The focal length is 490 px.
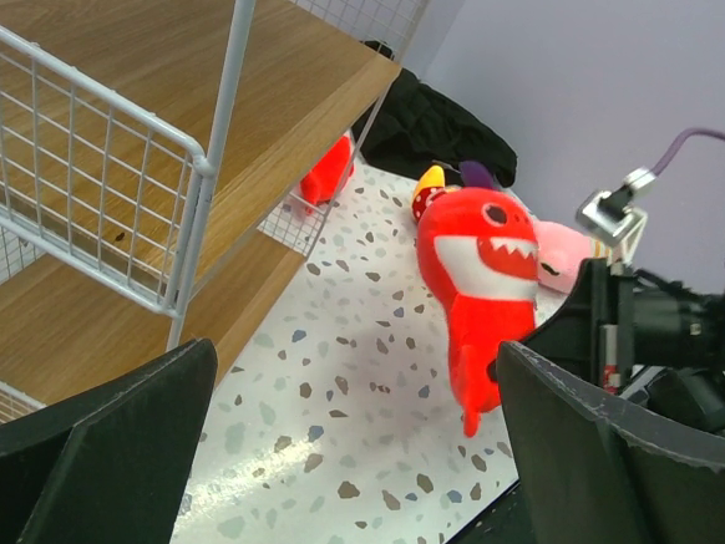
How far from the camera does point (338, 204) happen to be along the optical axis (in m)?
0.661

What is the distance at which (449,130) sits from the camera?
0.858 meters

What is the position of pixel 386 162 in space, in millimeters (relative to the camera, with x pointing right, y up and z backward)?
(39, 173, -767)

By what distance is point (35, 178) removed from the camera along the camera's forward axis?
0.556 feet

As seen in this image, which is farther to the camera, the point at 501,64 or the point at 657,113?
the point at 501,64

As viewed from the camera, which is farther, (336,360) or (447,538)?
(336,360)

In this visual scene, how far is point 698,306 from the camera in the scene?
1.094 ft

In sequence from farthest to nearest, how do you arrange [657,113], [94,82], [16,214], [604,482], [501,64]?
[501,64], [657,113], [16,214], [94,82], [604,482]

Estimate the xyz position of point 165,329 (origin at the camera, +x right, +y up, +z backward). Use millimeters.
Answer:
(-172, -50, -428)

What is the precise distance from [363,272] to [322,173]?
0.439 ft

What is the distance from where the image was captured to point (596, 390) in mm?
99

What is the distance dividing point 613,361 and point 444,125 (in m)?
0.619

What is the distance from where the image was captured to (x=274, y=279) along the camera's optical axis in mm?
518

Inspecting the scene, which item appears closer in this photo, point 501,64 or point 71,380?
point 71,380

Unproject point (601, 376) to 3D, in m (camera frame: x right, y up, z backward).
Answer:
(0.171, -0.075, -0.339)

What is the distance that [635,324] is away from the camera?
34.1 cm

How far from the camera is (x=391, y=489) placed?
1.412 ft

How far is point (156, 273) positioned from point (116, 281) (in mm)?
19

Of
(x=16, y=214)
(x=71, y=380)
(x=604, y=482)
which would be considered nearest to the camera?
(x=604, y=482)

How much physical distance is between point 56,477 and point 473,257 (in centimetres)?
33.7

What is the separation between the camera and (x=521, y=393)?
12.2cm

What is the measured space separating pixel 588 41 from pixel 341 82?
2.177 ft

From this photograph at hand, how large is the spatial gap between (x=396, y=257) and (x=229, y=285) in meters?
0.237
